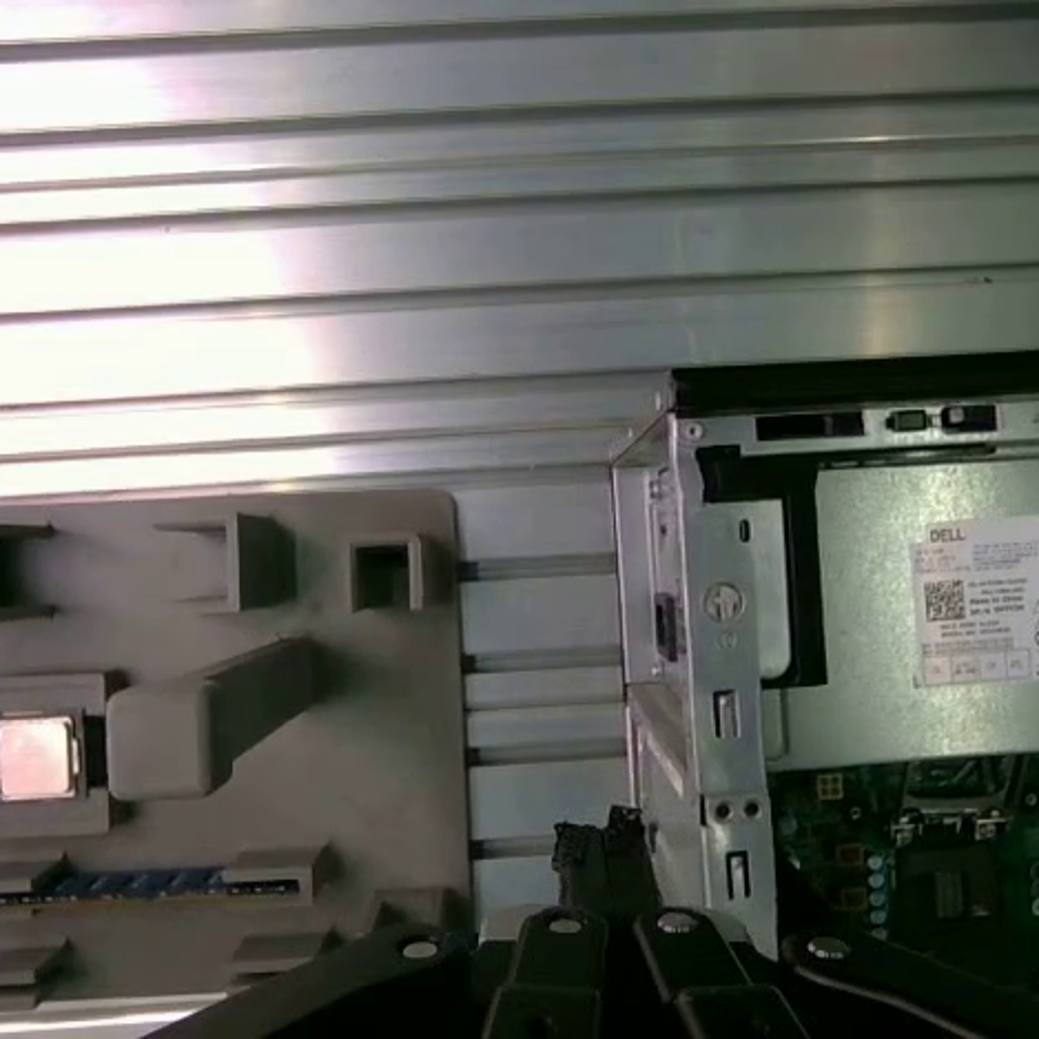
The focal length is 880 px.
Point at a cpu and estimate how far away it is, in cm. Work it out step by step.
Location: (34, 756)
Opposite edges: (36, 716), (36, 800)
Apparent size = 800 - 716 = 84 px
Real size ≈ 3.4 cm
Depth = focal length · real size / apparent size = 880 · 3.4 / 84 = 35.6 cm
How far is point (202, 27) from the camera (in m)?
0.385
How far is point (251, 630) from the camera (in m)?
0.371
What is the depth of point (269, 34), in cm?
38.7
